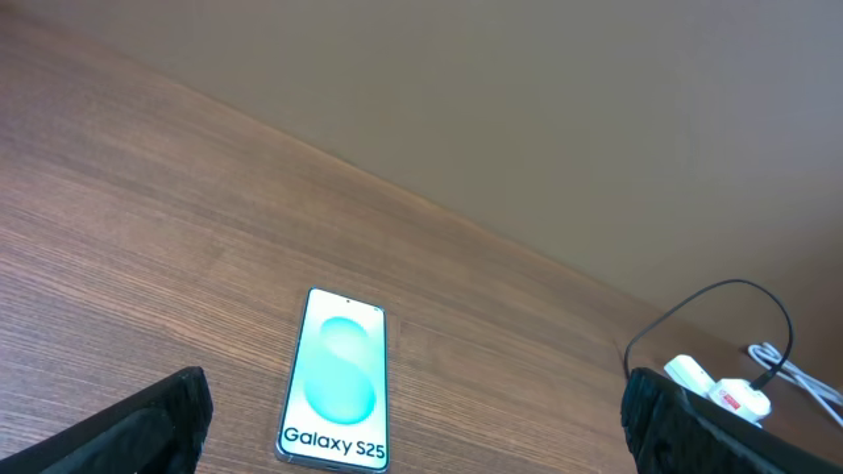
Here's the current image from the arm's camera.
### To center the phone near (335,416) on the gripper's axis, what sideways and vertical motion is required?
0.05 m left; 0.15 m down

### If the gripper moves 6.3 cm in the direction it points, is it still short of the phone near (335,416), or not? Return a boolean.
true

